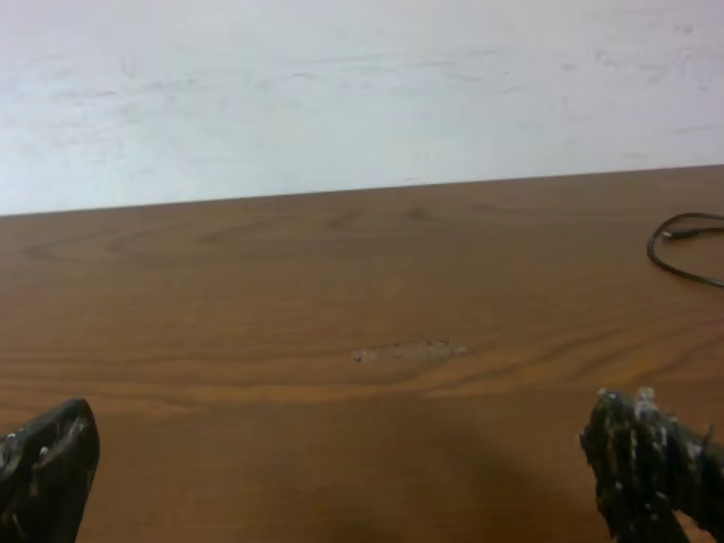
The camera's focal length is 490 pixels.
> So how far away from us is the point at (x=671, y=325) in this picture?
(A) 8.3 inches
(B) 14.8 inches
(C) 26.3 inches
B
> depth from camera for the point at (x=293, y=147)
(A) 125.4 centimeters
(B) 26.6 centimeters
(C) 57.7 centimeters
C
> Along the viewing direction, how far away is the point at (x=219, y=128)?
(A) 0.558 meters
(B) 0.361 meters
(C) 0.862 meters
A
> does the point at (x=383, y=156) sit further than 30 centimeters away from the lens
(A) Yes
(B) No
A
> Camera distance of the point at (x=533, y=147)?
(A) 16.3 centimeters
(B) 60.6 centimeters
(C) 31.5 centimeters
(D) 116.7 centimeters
B
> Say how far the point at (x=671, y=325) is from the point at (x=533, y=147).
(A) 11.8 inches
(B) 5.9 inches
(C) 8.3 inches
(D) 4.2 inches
A
